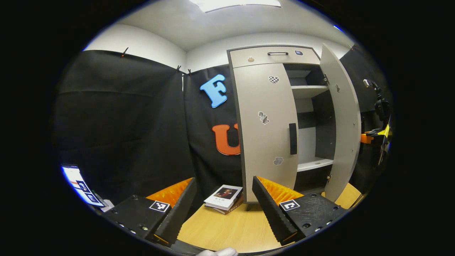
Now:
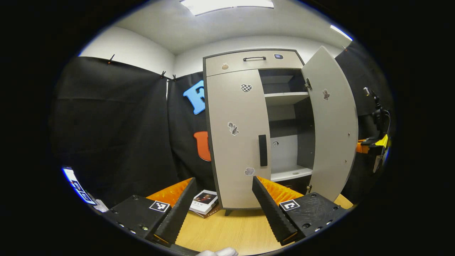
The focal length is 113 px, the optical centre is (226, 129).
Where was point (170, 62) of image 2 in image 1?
[181, 58]
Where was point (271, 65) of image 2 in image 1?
[293, 60]
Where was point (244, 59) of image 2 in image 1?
[269, 54]
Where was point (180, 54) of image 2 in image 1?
[191, 50]
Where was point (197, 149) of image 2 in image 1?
[215, 142]
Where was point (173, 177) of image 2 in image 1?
[189, 173]
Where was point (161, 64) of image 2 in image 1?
[174, 60]
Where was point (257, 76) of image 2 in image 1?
[283, 69]
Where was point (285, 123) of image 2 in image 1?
[305, 116]
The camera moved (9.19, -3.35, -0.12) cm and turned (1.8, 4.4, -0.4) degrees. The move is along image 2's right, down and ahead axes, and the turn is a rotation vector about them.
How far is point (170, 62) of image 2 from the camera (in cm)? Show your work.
Same point in image 1: (181, 58)
Lens distortion: too large to triangulate
Estimated depth ≈ 133.7 cm
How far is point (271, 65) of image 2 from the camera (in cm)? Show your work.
Same point in image 1: (293, 60)
Lens distortion: too large to triangulate
Estimated depth ≈ 42.5 cm
